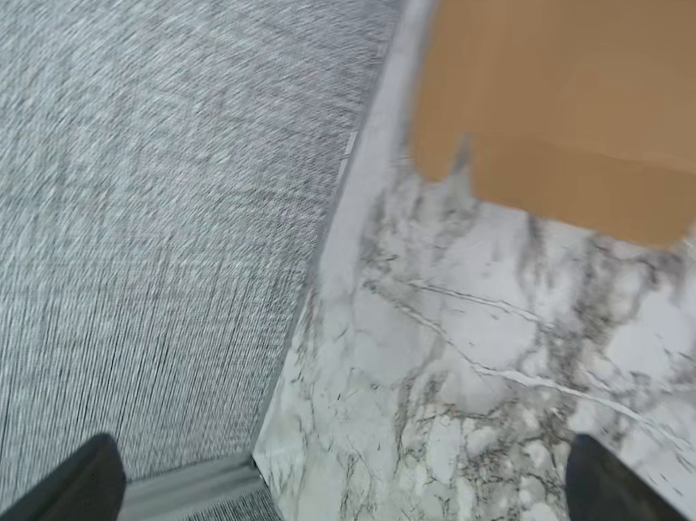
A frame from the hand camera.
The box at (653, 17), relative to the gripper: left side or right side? right
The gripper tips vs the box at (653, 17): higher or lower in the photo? lower
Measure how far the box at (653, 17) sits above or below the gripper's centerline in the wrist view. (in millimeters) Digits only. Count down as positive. -51
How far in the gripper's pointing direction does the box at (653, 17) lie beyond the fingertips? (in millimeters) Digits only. 268
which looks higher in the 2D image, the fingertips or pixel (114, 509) the fingertips
